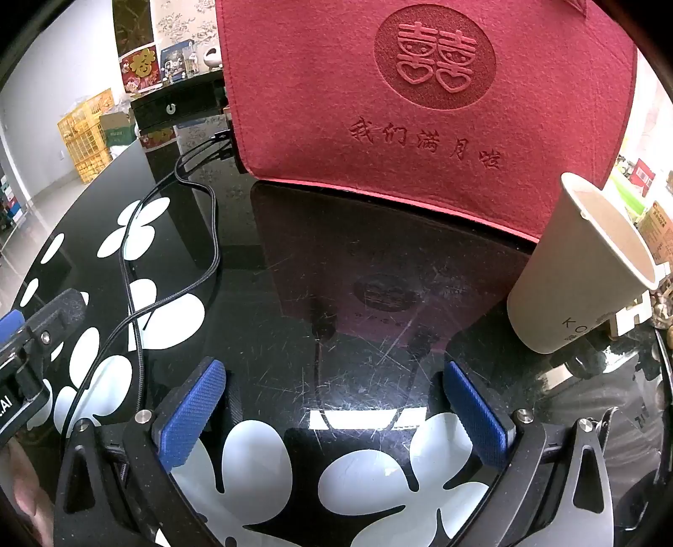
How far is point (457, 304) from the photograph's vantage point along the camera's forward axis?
0.456 feet

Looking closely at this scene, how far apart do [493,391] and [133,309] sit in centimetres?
19.7

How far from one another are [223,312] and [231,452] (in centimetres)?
7.5

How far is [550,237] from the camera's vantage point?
8.9 cm

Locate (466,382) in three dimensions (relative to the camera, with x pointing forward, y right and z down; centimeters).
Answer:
(8.9, 5.3, 3.8)

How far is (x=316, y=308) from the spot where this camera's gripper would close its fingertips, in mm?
28

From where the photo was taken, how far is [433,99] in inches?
4.53

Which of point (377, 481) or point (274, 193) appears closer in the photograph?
point (377, 481)

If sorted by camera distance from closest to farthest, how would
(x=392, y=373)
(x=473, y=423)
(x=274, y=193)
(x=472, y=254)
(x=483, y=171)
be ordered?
(x=473, y=423)
(x=392, y=373)
(x=483, y=171)
(x=472, y=254)
(x=274, y=193)

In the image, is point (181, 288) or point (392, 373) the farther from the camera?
point (181, 288)

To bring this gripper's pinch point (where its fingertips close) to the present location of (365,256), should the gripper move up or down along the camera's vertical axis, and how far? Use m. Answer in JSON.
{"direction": "up", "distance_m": 0.055}

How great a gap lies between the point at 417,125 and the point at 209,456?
0.21 m

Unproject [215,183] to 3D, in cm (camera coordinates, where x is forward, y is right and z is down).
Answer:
(21.4, -11.3, -9.8)

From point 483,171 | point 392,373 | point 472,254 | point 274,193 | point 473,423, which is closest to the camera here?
point 473,423

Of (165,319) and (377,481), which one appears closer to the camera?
(377,481)

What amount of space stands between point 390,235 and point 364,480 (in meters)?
0.14

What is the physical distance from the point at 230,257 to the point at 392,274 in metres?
0.10

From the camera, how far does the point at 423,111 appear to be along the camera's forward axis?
0.405ft

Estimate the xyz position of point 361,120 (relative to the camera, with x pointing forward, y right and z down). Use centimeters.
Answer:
(14.1, 1.7, -10.6)

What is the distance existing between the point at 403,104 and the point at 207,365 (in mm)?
174

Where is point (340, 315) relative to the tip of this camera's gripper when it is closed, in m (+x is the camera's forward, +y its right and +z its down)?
(0.006, 0.002, -0.021)

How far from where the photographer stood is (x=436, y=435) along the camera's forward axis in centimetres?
9.8

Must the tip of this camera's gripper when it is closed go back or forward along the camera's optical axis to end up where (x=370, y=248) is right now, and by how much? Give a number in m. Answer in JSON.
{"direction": "forward", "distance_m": 0.034}

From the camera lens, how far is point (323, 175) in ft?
0.61

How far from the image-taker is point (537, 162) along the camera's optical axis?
4.57 inches

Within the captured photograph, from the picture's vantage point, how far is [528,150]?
113 mm

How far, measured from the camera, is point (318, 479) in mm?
88
